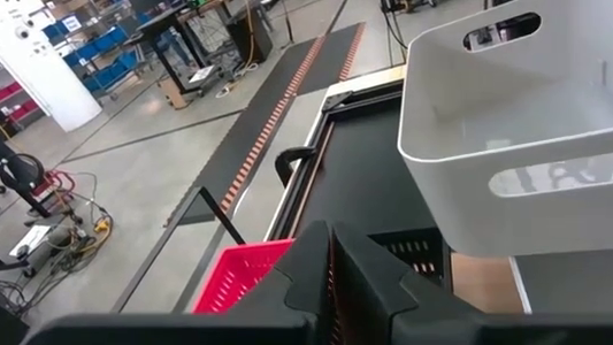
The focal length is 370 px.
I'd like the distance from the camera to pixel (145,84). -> 5.71 meters
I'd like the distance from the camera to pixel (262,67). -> 4.18 meters
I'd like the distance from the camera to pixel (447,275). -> 0.28 meters
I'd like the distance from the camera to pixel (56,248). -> 2.73 meters
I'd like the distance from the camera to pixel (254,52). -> 4.26 meters
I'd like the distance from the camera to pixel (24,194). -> 2.89 meters
